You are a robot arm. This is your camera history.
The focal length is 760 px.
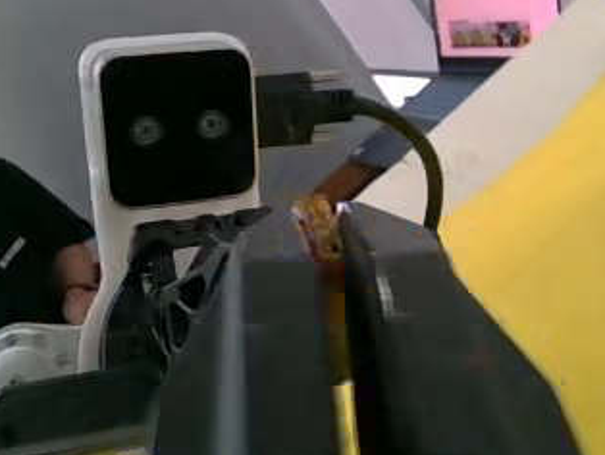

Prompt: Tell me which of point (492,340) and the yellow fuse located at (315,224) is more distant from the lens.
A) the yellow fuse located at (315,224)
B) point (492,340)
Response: A) the yellow fuse located at (315,224)

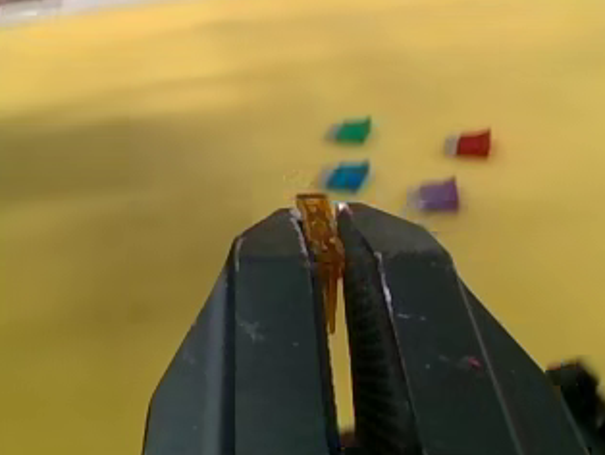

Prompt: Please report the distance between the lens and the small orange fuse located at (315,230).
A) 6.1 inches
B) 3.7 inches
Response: B) 3.7 inches

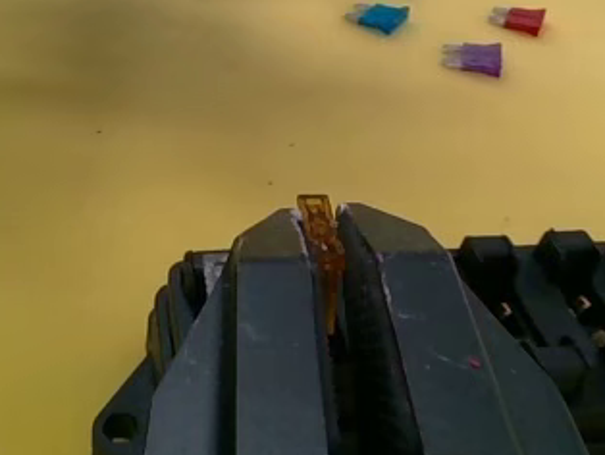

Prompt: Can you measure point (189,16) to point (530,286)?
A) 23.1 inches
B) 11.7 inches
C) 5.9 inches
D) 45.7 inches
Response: C) 5.9 inches

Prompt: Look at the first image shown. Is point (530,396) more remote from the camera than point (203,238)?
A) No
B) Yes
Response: A) No

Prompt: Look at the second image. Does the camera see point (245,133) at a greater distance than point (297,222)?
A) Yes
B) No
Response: A) Yes

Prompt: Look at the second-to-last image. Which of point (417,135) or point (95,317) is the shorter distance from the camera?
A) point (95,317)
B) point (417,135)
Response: A) point (95,317)

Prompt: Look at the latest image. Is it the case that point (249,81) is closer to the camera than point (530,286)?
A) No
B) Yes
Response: A) No

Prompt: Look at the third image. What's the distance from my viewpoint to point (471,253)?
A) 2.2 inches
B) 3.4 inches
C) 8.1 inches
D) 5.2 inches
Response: D) 5.2 inches

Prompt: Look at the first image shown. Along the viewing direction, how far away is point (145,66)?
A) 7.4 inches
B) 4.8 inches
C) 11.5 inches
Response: A) 7.4 inches

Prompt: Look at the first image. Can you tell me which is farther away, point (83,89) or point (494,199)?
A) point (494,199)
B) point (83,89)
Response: A) point (494,199)

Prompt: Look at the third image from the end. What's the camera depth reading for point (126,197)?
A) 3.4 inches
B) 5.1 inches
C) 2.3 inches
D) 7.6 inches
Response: D) 7.6 inches

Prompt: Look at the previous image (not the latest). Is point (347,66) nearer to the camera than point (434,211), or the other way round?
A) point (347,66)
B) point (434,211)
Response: B) point (434,211)

